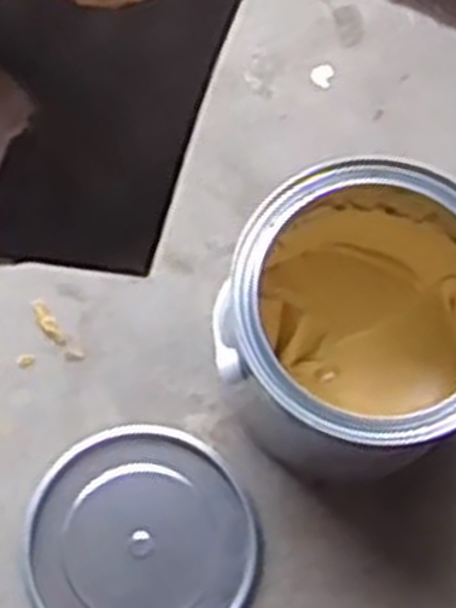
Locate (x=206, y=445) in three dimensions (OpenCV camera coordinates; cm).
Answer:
(-1.4, 8.9, 70.5)

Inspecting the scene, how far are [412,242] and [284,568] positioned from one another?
0.729 feet

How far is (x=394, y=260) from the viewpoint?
0.725 metres

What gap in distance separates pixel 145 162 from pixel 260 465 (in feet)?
1.497

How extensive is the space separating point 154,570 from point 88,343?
0.151 m

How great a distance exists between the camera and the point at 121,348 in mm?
727

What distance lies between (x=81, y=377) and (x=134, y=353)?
38mm

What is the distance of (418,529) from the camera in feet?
2.303

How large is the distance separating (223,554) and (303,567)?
5.0 cm

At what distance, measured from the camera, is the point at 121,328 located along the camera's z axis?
0.729m

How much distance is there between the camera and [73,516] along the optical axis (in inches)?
27.43

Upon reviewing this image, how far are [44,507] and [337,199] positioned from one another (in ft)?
0.871

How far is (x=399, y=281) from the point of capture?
72.6 cm

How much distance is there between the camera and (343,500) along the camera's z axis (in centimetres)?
70.6

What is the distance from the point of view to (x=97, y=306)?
0.732 metres

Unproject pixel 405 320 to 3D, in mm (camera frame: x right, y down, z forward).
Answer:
(116, 10, 728)

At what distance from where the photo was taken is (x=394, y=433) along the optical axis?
1.869 ft

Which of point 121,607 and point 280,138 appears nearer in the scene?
point 121,607

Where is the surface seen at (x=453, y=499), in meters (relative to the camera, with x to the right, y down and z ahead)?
(0.143, 0.123, 0.706)
